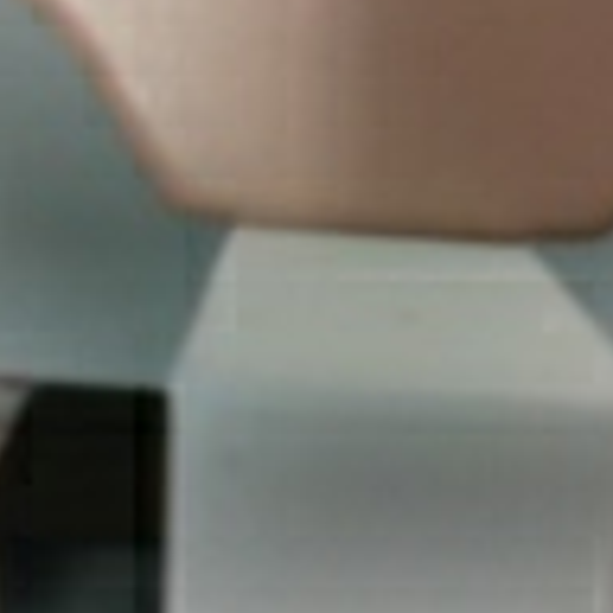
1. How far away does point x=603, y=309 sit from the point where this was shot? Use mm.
The camera is 156 millimeters from point x=603, y=309.
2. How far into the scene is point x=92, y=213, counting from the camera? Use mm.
Roughly 156 millimeters from the viewpoint.
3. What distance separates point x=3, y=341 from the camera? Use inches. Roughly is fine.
Estimated at 7 inches.
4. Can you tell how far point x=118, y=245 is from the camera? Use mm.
Its depth is about 158 millimeters.
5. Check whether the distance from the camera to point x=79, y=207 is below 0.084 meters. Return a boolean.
False
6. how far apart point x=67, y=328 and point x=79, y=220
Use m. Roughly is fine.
They're about 0.02 meters apart.
